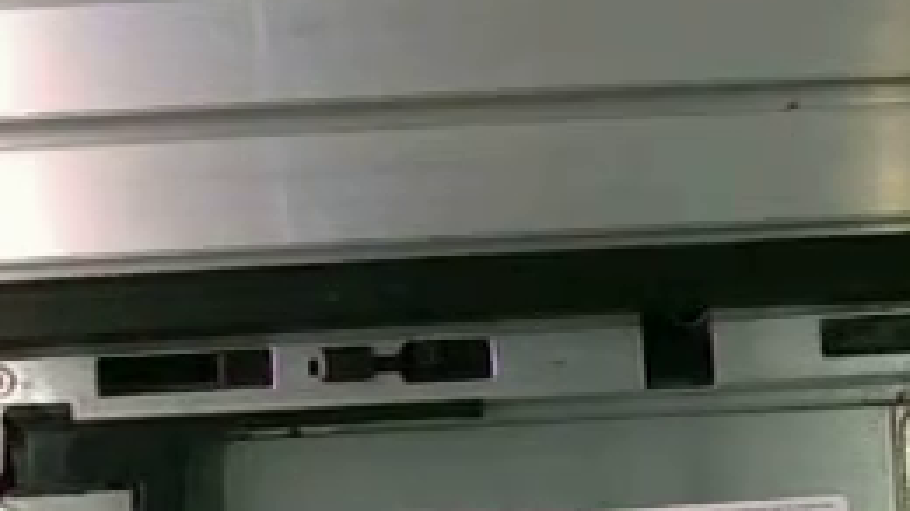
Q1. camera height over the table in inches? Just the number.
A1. 14.8

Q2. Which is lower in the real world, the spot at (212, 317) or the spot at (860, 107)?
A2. spot at (860, 107)

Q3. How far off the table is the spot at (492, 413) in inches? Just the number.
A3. 6.2

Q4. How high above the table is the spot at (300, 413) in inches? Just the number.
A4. 6.4

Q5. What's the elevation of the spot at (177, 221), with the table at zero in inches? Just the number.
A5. 0.0

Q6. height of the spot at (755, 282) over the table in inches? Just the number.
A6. 6.5

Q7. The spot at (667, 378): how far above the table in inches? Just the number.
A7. 6.4

